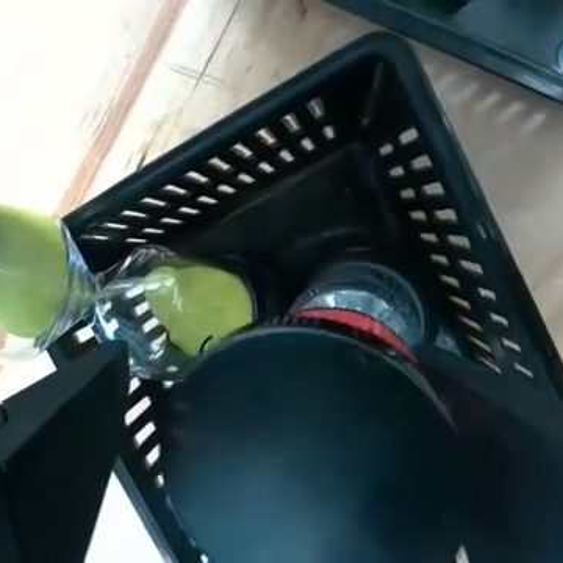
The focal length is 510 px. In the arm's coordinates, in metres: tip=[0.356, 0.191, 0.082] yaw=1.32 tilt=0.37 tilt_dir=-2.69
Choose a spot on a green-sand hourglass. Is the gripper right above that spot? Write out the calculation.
Green-sand hourglass: at (19, 279)
Spot straight below the gripper: (271, 376)
Gap right in the picture ≈ -0.043 m
Gap up in the picture ≈ 0.022 m
Picture right, in the arm's axes = (cos(yaw), sin(yaw)) = (cos(1.32), sin(1.32)) = (0.248, 0.969)
Picture up, in the arm's axes = (-sin(yaw), cos(yaw)) = (-0.969, 0.248)
Move = gap right · picture right + gap up · picture up = -0.043 · (0.248, 0.969) + 0.022 · (-0.969, 0.248) = (-0.032, -0.036) m
New position = tip + move = (0.356, 0.191) + (-0.032, -0.036) = (0.324, 0.155) m
Length of the move = √((-0.032)² + (-0.036)²) = 0.048 m
Lined up (within 0.02 m)? 0.048 ≥ 0.02, so no
